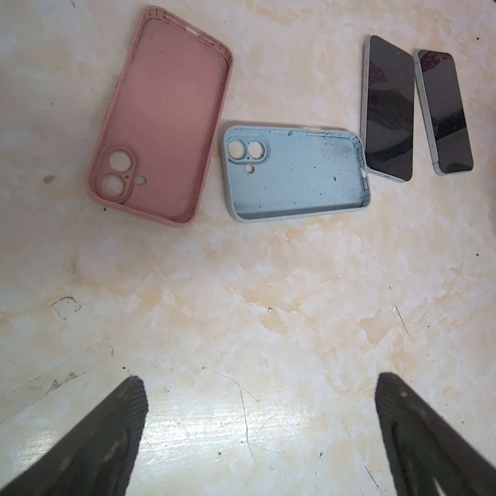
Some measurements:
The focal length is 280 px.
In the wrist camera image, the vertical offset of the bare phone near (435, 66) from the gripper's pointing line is 110 millimetres up.
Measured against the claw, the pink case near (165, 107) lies left.
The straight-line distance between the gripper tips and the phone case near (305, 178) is 198 millimetres.
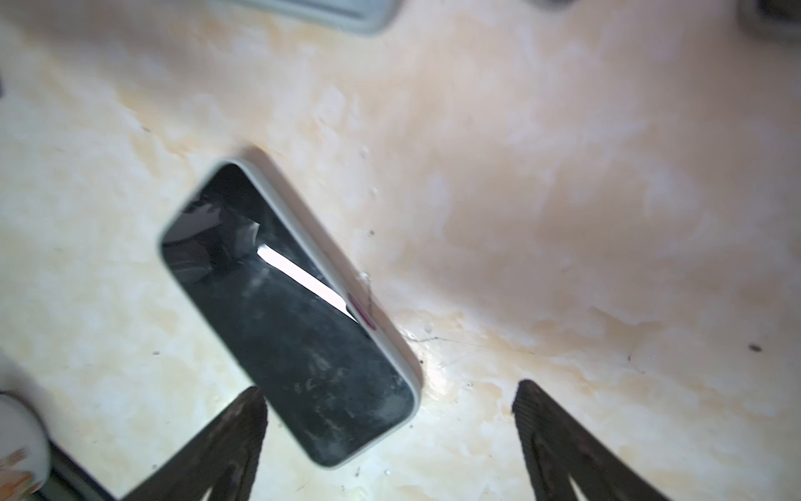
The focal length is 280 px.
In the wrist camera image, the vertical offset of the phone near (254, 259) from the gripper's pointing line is 14 millimetres up.
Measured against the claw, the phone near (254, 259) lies left.
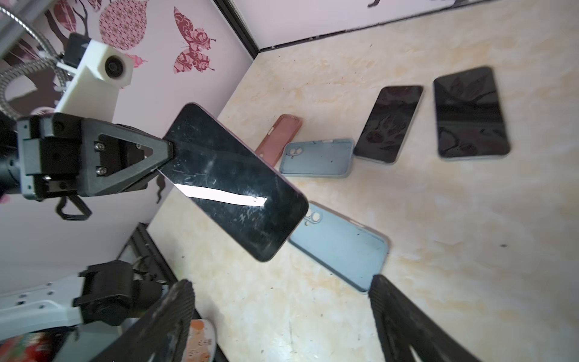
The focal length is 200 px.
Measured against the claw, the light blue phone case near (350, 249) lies right.
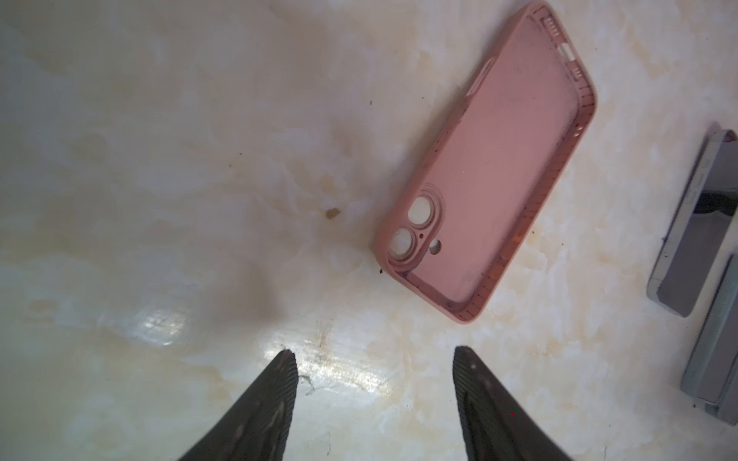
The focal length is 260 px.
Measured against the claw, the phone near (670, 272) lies right.
